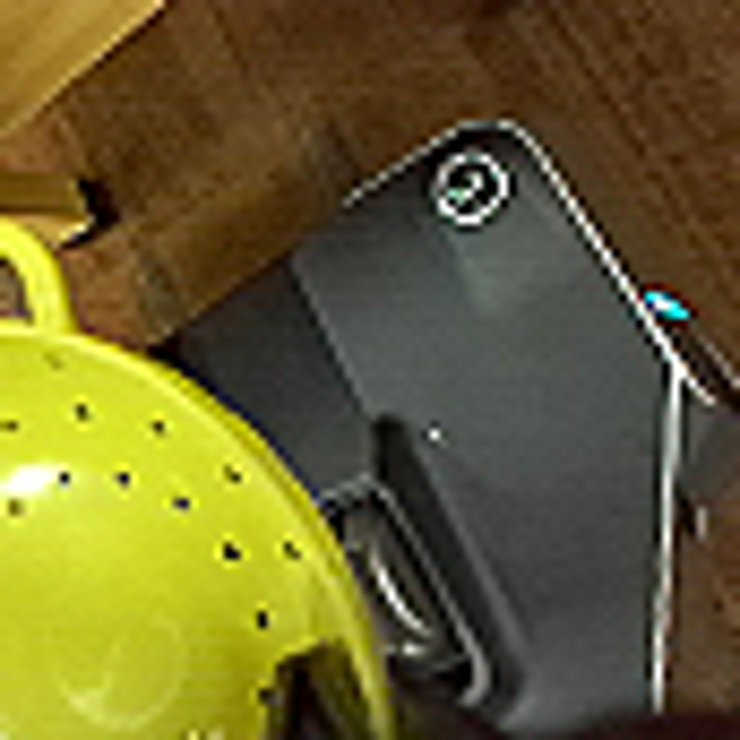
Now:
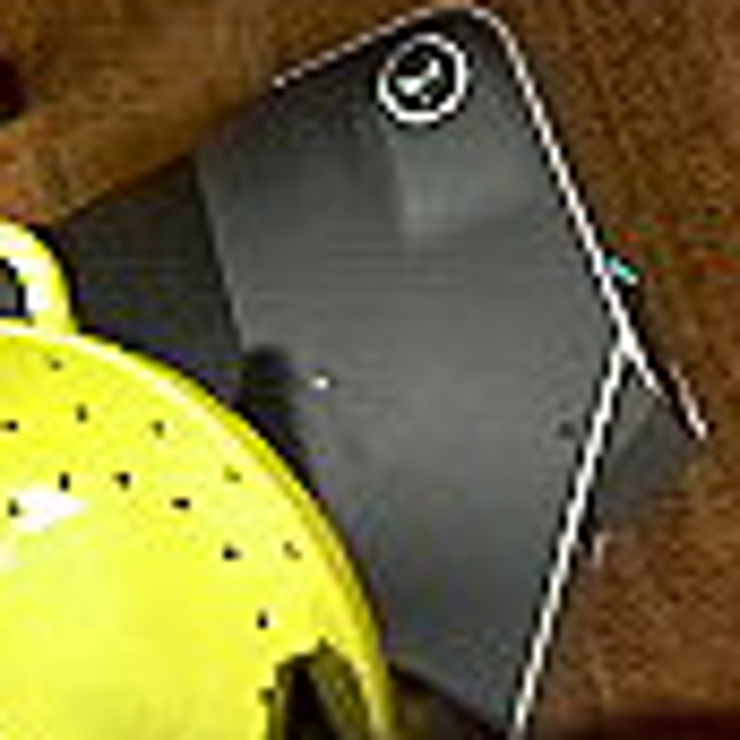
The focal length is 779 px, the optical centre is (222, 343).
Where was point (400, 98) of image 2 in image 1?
[453, 204]
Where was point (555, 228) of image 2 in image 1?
[599, 289]
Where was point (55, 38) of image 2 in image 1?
[133, 153]
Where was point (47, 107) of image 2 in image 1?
[138, 213]
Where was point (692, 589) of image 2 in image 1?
out of view
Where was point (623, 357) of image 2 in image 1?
[677, 385]
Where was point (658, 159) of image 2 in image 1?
[687, 168]
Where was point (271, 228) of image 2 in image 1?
[369, 320]
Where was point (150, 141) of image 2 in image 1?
[235, 228]
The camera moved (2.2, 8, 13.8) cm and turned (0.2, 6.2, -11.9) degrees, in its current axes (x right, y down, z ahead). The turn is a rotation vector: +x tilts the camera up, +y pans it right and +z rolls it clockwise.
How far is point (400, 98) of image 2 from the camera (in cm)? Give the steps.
Match in image 1: (453, 204)
Lens distortion: small
Without the rotation = (453, 204) rotated by (-0.2, -6.2, 11.9) degrees = (387, 251)
Disparity in y = 251 - 98 = 153 px
Pixels from centre = 251 - 343 = -92 px
Depth = (focal length · move down - pixels from centre · move ahead) / disparity = (779 · 8 - (-92) · 13.8) / 153 = (6232 - (-1269.6)) / 153 = 7501.6 / 153 = 49.0 cm
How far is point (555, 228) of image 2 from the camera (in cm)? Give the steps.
Match in image 1: (599, 289)
Lens distortion: small
Without the rotation = (599, 289) rotated by (-0.2, -6.2, 11.9) degrees = (503, 361)
Disparity in y = 361 - 228 = 133 px
Pixels from centre = 361 - 343 = 18 px
Depth = (focal length · move down - pixels from centre · move ahead) / disparity = (779 · 8 - 18 · 13.8) / 133 = (6232 - 248.4) / 133 = 5983.6 / 133 = 45.0 cm
